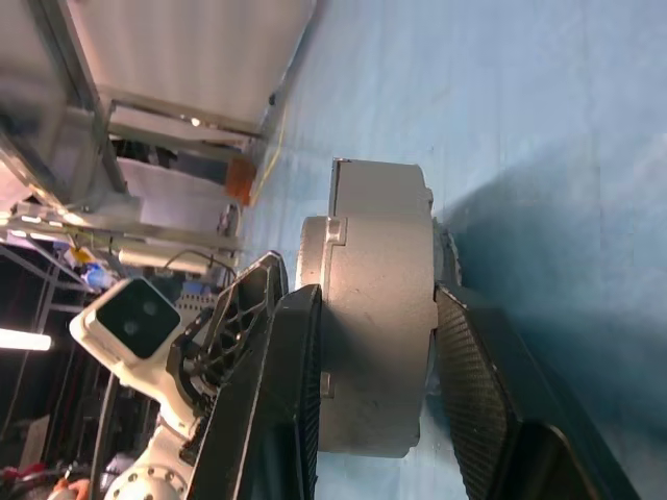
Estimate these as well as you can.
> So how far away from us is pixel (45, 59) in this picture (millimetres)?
717
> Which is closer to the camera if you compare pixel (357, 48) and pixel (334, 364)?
pixel (334, 364)
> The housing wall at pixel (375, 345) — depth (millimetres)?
92
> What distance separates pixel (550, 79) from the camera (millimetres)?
135
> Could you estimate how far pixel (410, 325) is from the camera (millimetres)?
91
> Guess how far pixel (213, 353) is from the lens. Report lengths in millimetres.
220
